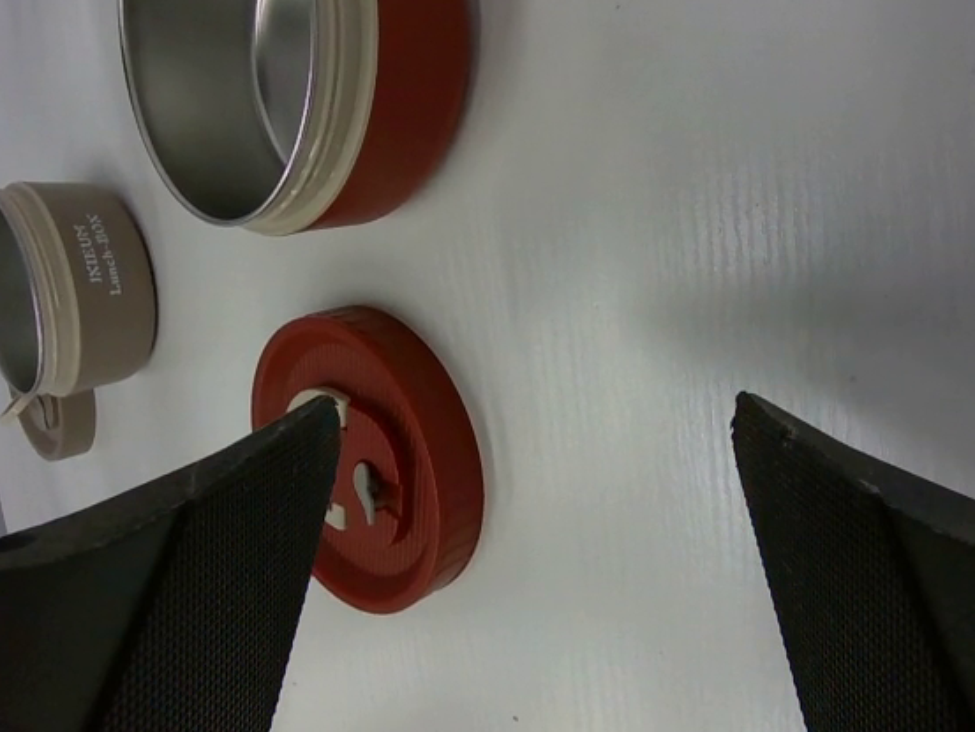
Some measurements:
the lid located at (401, 530) left or right of hand: Left.
depth of the lid located at (401, 530): 243 millimeters.
